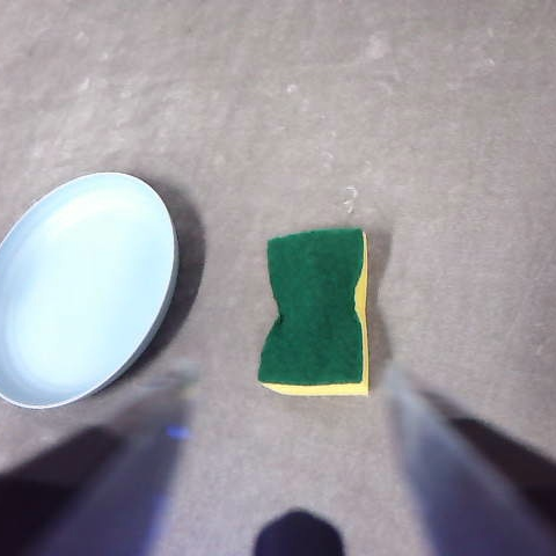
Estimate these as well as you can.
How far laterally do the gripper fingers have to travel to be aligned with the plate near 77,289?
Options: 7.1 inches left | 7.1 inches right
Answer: 7.1 inches left
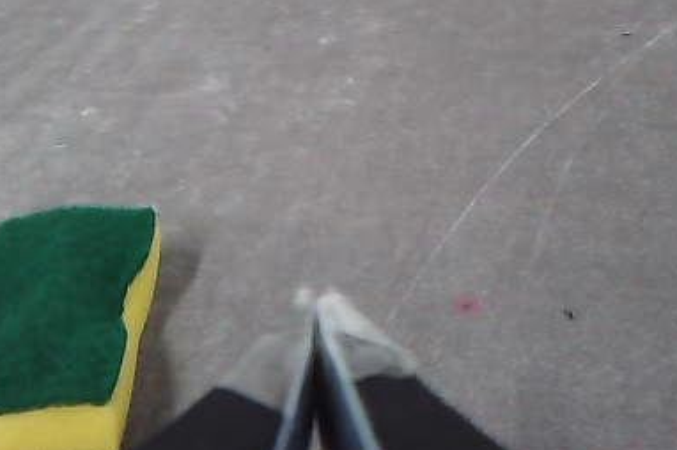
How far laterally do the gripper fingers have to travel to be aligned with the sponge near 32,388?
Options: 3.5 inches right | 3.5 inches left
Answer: 3.5 inches left
